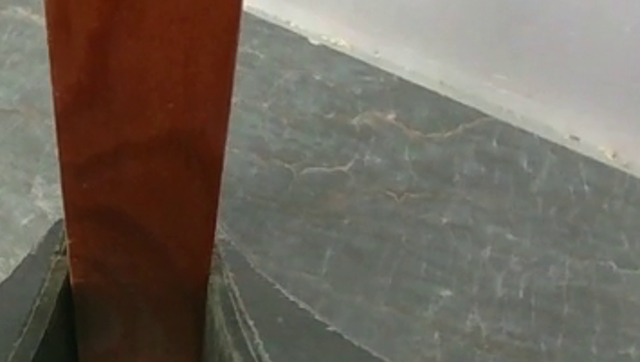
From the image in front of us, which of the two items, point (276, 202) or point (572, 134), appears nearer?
point (276, 202)

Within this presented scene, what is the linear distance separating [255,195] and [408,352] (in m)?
0.159

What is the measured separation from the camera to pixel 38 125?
63.6cm

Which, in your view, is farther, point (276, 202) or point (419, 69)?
point (419, 69)

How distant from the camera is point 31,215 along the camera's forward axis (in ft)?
1.888

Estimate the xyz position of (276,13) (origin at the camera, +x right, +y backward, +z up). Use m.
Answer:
(-0.042, -0.726, 0.156)

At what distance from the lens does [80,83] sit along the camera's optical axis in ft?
0.261

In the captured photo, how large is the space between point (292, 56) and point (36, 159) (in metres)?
0.239

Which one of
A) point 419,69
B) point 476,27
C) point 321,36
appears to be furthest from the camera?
point 321,36

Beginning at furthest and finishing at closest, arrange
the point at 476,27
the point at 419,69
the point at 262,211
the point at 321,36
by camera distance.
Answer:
the point at 321,36, the point at 419,69, the point at 476,27, the point at 262,211

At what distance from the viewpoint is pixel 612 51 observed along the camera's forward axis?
0.583m

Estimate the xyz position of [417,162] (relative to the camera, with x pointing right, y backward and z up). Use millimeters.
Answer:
(69, -615, 14)

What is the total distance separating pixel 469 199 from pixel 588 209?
7.7 cm

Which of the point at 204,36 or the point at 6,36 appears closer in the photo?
the point at 204,36

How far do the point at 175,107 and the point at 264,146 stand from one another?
541 mm

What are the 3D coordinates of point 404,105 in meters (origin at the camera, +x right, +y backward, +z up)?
(0.064, -0.653, 0.062)

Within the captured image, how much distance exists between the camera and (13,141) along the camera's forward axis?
0.624 meters

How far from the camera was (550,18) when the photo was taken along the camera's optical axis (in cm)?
59.1

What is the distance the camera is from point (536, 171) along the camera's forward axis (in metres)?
0.612

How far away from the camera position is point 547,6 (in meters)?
0.585

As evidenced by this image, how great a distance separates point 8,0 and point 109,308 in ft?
2.385

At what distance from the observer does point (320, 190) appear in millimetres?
597
